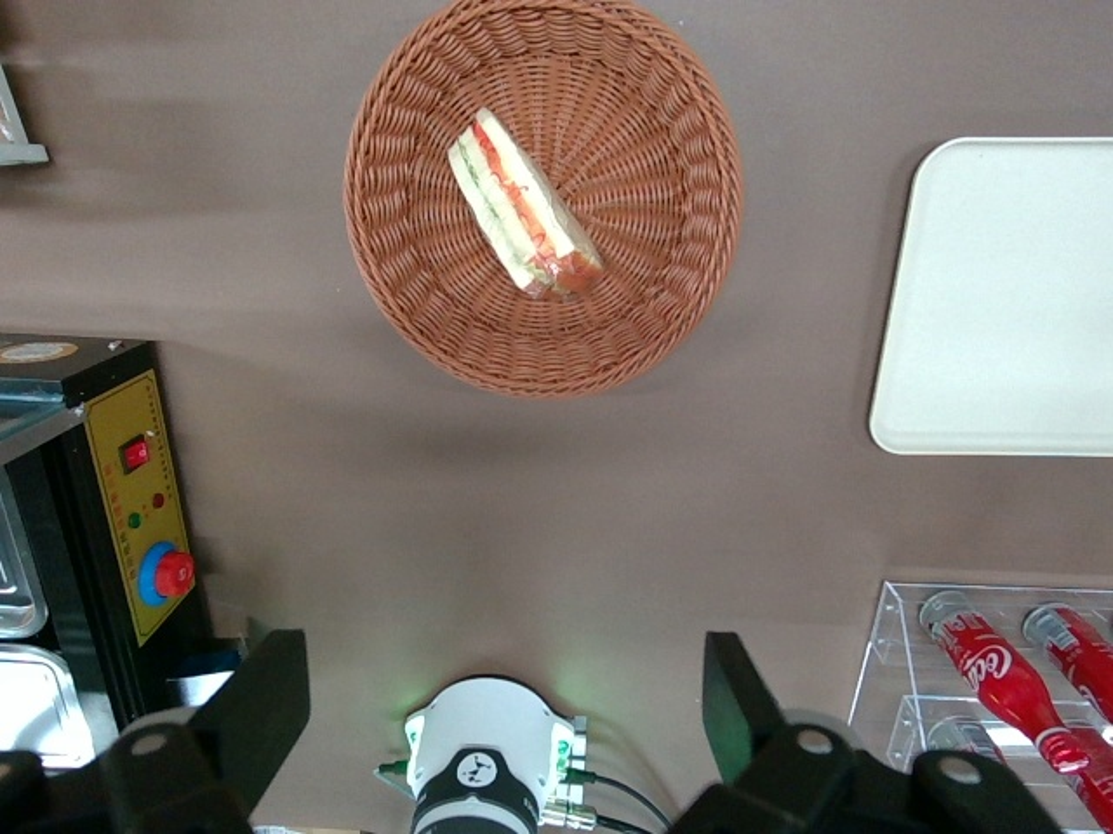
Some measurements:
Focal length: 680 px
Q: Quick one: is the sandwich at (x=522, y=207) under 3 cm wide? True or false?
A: false
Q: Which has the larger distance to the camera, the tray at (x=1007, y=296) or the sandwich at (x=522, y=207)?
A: That would be the tray.
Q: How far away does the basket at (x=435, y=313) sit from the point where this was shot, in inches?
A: That's 21.9 in.
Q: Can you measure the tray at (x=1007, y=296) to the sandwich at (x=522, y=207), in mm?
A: Close to 417 mm.
